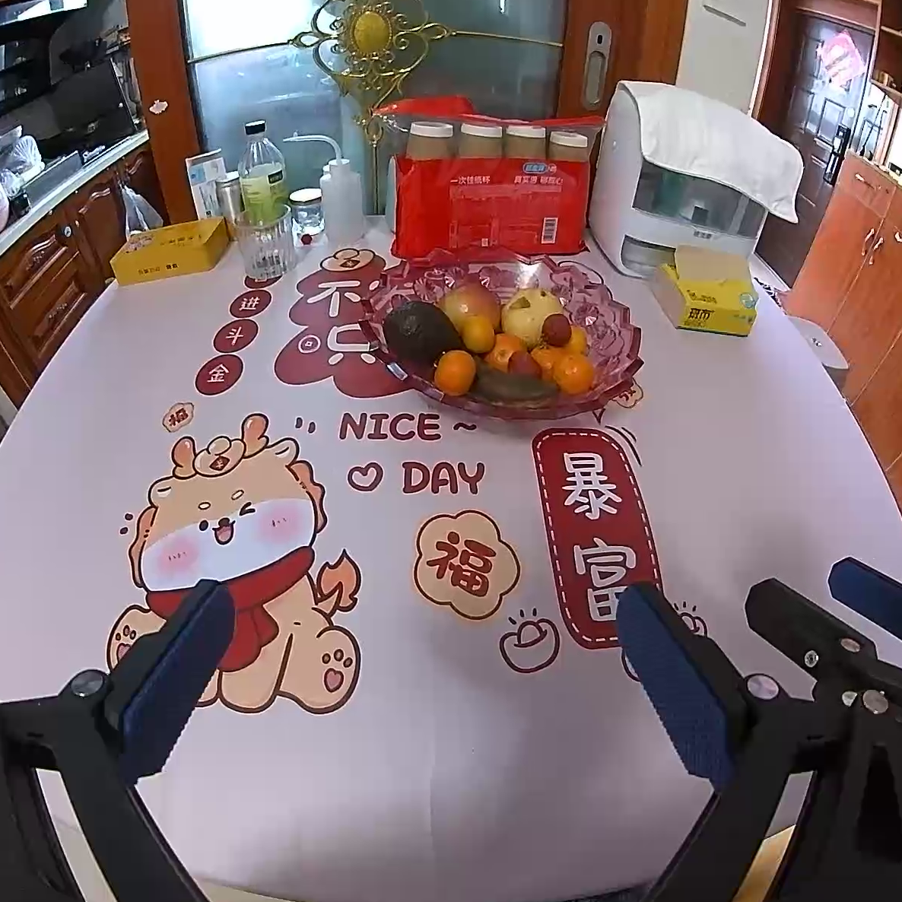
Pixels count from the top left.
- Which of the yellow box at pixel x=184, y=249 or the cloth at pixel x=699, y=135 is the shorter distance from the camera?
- The cloth is closer.
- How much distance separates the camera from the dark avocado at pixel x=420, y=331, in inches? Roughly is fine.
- About 15 inches.
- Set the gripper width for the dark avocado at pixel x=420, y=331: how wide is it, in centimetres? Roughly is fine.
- The dark avocado at pixel x=420, y=331: about 6 centimetres.
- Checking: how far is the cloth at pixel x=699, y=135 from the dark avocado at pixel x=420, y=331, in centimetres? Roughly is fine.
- Somewhere around 47 centimetres.
